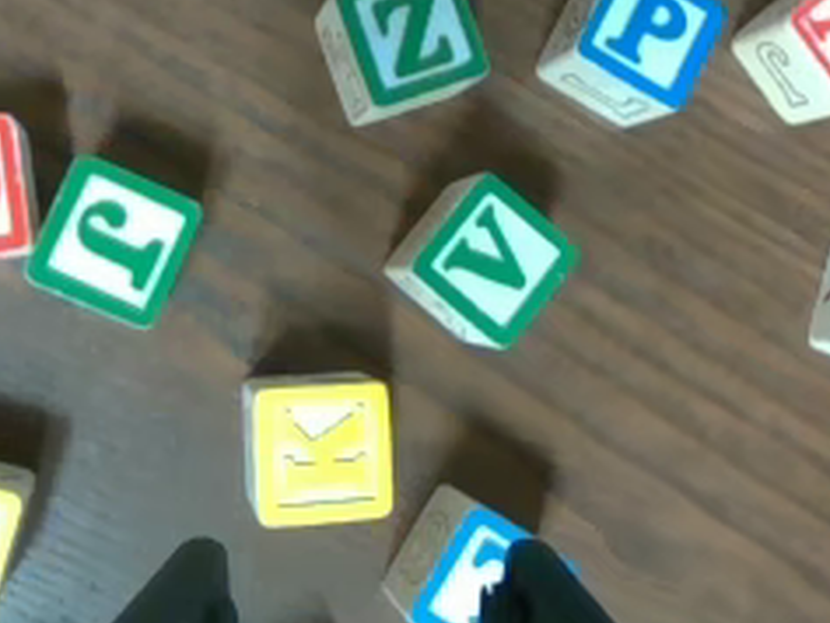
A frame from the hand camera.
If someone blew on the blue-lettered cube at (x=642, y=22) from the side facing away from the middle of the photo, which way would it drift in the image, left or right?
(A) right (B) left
B
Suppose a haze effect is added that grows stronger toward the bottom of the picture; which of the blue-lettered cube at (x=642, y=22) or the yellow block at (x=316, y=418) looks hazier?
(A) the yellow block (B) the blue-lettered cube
A
